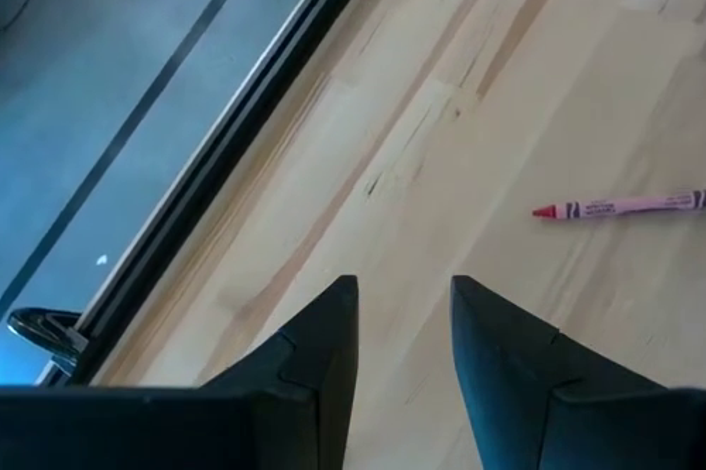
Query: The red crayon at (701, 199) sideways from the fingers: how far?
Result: 16.0 centimetres right.
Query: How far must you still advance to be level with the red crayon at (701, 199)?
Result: ~12.5 centimetres.
